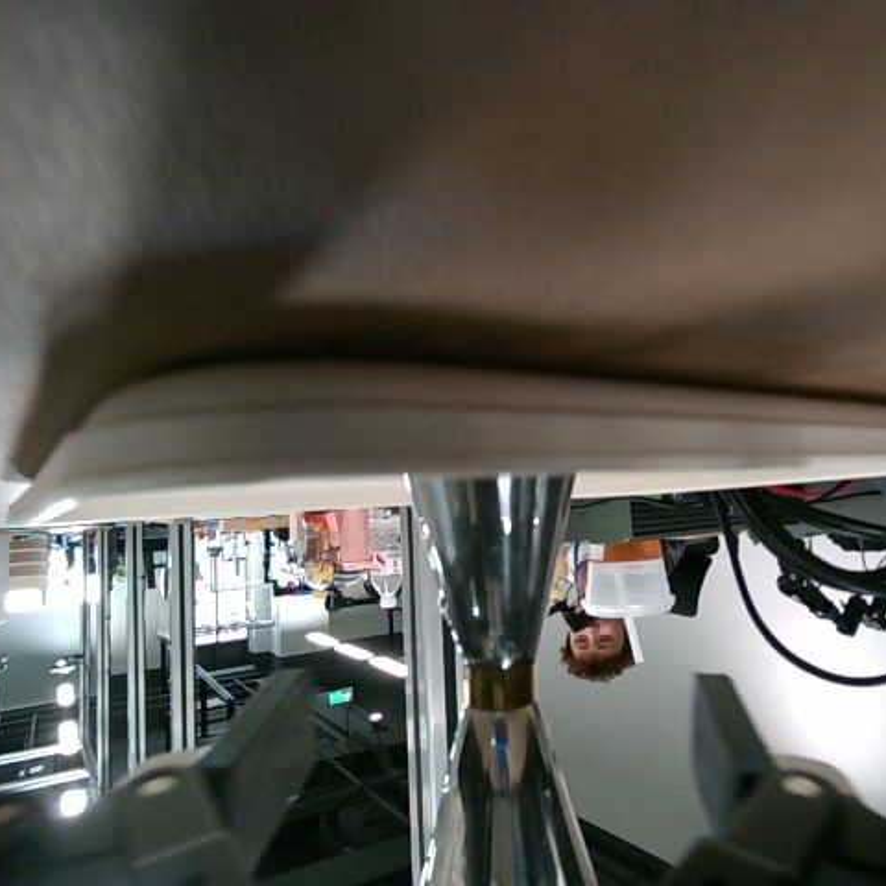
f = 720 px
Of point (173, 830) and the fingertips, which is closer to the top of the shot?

the fingertips

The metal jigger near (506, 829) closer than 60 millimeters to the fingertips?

yep

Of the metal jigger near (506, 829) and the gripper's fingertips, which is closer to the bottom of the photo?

the metal jigger near (506, 829)

